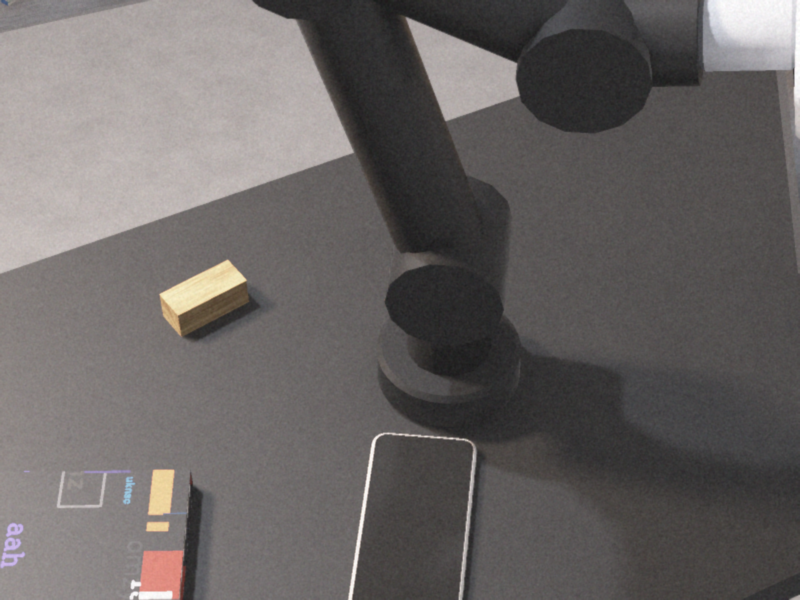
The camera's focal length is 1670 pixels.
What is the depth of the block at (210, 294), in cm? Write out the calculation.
Physical size ≈ 6.8 cm
Edge pixels: (165, 317), (244, 278)
Apparent size = √((244 − 165)² + (317 − 278)²) = 88 px
Depth = focal length × physical size / apparent size = 1670 × 6.8 / 88 = 129.0 cm
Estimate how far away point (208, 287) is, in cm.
129.1
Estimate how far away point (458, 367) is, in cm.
120.8
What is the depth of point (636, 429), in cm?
122.3
